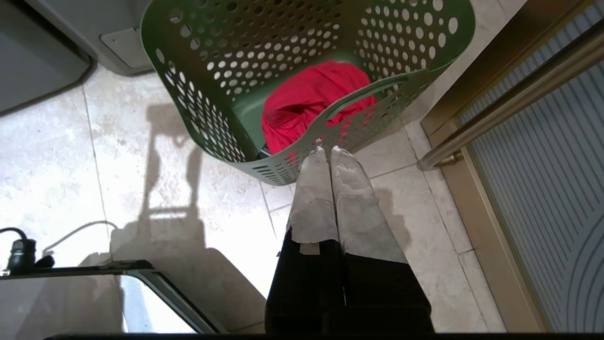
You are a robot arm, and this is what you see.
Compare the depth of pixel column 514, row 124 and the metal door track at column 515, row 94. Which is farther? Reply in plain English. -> Pixel column 514, row 124 is further away.
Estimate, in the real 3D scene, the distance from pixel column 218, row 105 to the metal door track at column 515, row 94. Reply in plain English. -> Around 47.9 cm, point to point.
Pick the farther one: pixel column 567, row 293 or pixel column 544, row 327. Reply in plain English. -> I'd go with pixel column 544, row 327.
